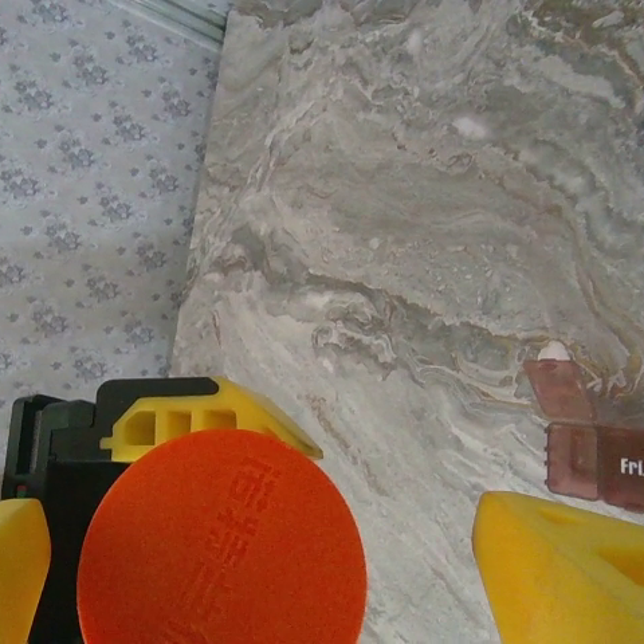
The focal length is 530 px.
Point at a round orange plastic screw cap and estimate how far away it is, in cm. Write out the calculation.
Position in the image: (222, 542)
Edge pixels: (86, 536), (358, 536)
Size in the image = 358 - 86 = 272 px
Physical size ≈ 5.0 cm
Distance from the camera = focal length · physical size / size in the image = 530 · 5.0 / 272 = 9.7 cm
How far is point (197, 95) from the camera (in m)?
0.802
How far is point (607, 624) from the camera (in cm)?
6.1
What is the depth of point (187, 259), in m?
0.750
